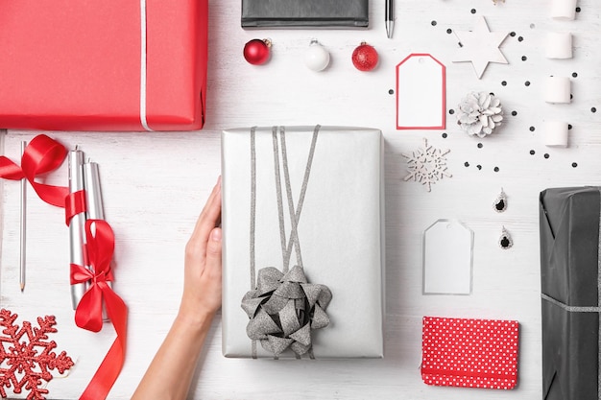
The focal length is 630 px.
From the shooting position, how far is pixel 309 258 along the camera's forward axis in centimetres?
98

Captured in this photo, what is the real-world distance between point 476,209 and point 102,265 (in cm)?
66

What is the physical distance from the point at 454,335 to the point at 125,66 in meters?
0.72

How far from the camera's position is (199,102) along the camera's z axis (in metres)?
1.05

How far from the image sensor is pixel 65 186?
1.15 m

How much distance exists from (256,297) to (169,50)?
42cm

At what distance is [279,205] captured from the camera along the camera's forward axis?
981mm

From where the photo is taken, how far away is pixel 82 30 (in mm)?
1031

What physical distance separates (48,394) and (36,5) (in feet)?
2.23

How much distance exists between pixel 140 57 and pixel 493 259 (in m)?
0.69

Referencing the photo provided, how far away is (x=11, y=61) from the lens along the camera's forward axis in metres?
1.03

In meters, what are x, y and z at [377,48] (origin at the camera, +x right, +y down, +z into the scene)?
(0.14, -0.27, 1.11)

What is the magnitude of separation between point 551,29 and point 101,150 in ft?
2.70

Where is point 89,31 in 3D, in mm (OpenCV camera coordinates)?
(-344, -276, 1031)

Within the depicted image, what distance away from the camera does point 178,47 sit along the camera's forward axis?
103 centimetres

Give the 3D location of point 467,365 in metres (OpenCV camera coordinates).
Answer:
(0.29, 0.29, 1.09)

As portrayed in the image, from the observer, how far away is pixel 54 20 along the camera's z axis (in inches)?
40.6

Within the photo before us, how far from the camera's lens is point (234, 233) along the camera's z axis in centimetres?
99
